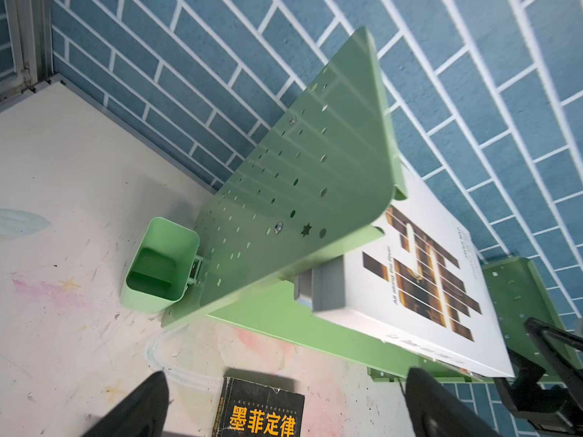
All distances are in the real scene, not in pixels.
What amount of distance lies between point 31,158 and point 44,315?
20.6cm

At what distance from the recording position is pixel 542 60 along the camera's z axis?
0.953ft

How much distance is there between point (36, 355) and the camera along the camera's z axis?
0.252m

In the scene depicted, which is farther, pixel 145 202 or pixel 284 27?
pixel 145 202

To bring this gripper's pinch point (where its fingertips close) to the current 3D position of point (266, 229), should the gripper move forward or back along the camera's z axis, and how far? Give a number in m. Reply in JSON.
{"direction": "forward", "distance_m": 0.114}

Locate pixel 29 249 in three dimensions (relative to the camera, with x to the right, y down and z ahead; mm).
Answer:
(-321, 35, 290)

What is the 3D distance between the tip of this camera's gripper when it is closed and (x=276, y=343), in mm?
395

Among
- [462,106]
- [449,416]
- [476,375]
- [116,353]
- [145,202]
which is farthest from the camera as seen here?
[145,202]

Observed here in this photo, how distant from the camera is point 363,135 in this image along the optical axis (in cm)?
15.3

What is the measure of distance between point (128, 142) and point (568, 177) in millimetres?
691

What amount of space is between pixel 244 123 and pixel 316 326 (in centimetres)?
32.8

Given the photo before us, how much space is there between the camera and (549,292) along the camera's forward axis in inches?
21.17

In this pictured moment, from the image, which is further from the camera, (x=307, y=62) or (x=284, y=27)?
(x=307, y=62)

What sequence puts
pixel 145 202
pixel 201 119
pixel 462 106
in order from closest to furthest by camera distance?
pixel 462 106
pixel 145 202
pixel 201 119

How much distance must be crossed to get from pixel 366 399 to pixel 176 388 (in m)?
0.434

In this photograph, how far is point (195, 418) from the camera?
317mm

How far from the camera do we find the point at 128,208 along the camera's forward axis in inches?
15.14

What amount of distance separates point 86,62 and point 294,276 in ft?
1.619

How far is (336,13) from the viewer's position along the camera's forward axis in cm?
29.7

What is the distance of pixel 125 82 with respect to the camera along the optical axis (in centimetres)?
41.7

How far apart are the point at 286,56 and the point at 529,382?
0.475m

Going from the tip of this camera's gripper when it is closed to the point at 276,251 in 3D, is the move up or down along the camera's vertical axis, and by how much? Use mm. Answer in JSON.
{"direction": "up", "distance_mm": 35}

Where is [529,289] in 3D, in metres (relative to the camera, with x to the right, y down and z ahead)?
(0.420, 0.118, 0.433)

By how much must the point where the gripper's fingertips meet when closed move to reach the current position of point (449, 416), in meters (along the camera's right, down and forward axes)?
(0.047, -0.007, -0.025)

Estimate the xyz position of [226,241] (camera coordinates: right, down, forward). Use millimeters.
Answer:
(-71, 26, 265)

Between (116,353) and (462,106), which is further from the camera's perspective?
(462,106)

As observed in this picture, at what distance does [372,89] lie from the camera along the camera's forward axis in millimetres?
168
